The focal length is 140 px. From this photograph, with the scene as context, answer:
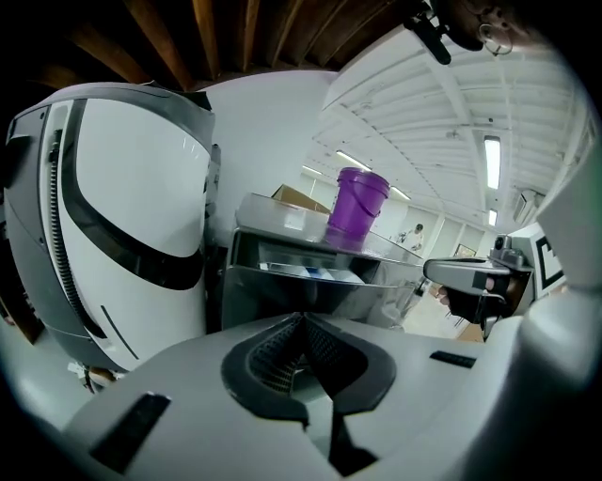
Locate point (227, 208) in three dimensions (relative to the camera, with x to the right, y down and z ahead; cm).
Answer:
(-79.7, -36.0, 140.6)

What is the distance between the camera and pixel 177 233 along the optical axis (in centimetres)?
27.1

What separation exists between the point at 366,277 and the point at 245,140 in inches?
60.61

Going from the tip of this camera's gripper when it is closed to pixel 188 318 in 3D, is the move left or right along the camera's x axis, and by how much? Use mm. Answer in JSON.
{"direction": "left", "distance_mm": 347}

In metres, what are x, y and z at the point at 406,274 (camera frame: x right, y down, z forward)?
(0.206, 0.065, 0.234)

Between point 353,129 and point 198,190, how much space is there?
3182 millimetres

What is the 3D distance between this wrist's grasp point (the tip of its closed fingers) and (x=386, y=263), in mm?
157

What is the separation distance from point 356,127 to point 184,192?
3.17 metres

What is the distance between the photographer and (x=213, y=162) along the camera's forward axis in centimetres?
80.9

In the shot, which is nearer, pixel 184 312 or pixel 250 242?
pixel 250 242

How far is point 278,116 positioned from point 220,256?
5.370ft

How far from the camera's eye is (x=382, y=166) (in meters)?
3.43

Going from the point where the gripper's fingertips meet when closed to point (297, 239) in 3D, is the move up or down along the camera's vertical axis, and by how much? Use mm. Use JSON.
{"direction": "up", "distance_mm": 56}

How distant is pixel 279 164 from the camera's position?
54.83 inches

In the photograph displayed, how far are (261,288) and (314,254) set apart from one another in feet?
0.25

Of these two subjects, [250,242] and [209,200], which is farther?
[209,200]

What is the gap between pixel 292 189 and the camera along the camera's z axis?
108.9 cm

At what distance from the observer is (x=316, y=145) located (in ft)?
11.60

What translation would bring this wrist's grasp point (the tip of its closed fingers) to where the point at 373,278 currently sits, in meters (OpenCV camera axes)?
(0.106, 0.005, 0.093)

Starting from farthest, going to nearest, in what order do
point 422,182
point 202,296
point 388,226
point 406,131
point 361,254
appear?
1. point 388,226
2. point 422,182
3. point 406,131
4. point 202,296
5. point 361,254

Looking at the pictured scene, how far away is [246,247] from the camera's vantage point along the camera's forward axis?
0.14 metres

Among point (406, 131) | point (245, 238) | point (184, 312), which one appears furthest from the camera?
point (406, 131)

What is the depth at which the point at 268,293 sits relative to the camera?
104 millimetres

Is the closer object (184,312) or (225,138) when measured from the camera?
(184,312)

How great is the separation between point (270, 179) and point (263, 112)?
70.3cm

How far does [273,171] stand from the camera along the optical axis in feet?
4.60

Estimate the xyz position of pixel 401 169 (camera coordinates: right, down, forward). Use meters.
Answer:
(2.664, -1.917, 3.065)
